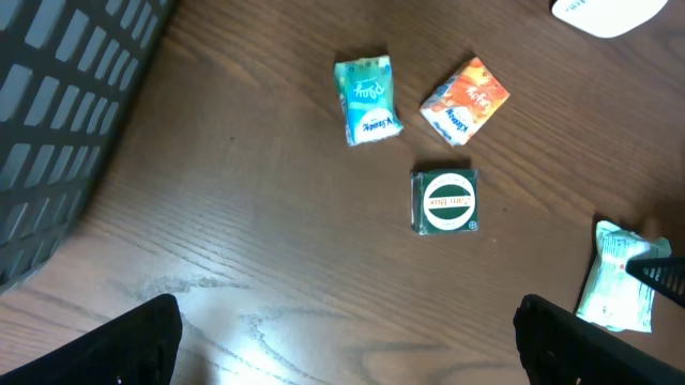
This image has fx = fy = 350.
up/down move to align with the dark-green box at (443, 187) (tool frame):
down: 73 mm
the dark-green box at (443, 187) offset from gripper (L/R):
right: 96 mm
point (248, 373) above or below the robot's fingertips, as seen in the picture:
below
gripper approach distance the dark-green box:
238 mm
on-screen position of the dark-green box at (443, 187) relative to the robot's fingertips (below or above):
above
